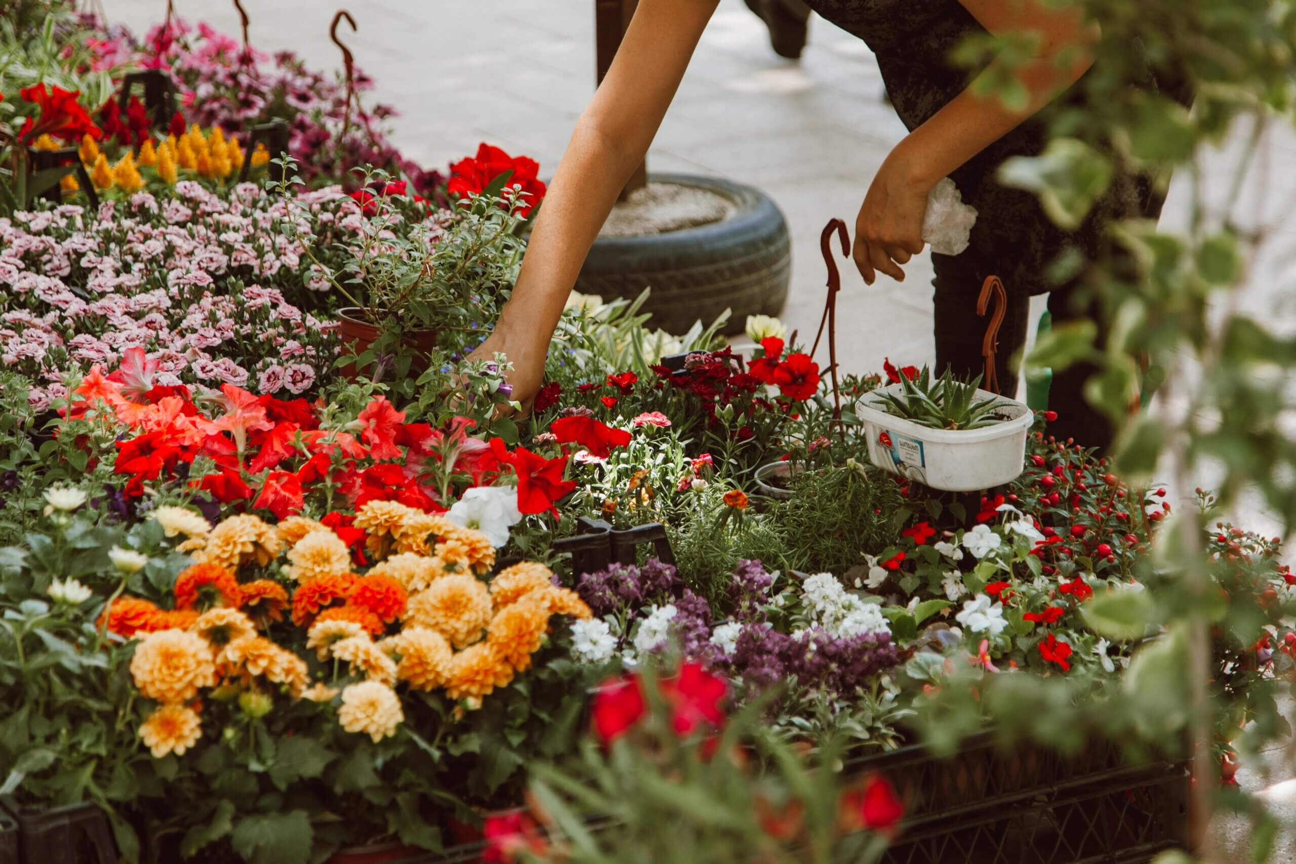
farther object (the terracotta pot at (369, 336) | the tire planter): the tire planter
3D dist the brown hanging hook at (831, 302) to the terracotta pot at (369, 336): 69cm
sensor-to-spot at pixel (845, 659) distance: 243cm
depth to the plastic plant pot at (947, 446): 265cm
